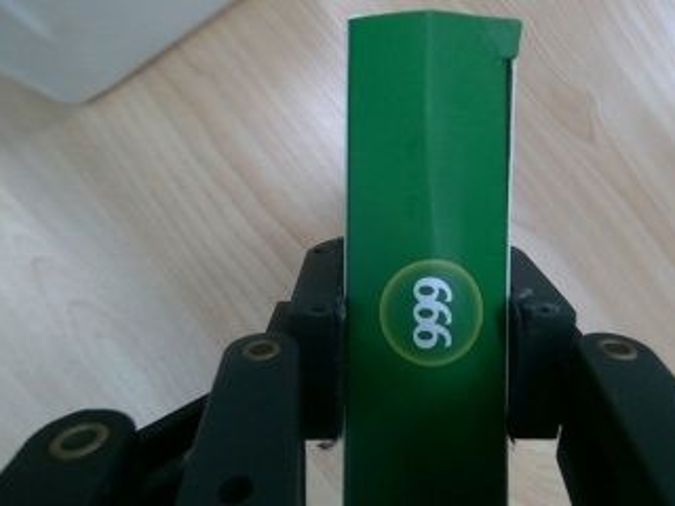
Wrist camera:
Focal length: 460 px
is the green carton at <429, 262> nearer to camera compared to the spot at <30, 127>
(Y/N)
Y
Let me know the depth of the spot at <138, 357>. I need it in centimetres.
The depth is 25.3 cm.
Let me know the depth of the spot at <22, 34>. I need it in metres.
Depth: 0.250 m.
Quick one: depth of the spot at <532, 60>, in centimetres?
Its depth is about 25.7 cm.
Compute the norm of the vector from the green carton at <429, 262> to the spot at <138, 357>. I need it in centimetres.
Just about 21.8 cm.
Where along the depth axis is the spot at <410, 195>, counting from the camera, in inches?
I'd say 3.2 in.
